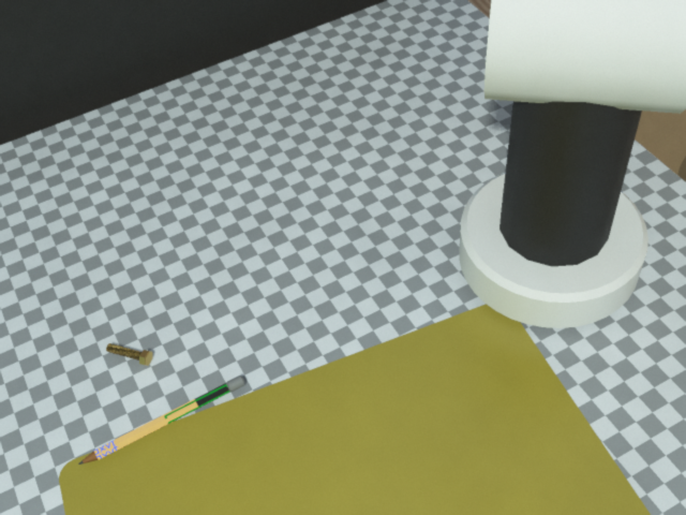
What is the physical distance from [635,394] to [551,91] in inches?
7.89

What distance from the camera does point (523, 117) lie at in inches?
18.13

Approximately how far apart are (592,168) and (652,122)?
510mm

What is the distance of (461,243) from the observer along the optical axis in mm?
558

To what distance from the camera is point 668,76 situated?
39.4 cm

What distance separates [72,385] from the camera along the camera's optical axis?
21.16 inches

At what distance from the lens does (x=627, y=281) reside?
20.51 inches

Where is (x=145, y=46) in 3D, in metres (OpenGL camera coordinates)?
(-0.174, 0.185, -0.738)

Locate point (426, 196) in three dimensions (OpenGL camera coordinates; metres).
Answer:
(0.062, 0.045, -0.624)

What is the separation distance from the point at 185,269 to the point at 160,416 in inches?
4.80

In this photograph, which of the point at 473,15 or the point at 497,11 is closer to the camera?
the point at 497,11

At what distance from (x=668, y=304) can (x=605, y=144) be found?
0.151 meters

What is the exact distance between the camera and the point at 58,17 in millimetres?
682

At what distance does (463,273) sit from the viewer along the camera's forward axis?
56.7 centimetres

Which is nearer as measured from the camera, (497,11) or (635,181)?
(497,11)

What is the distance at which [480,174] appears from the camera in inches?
25.01
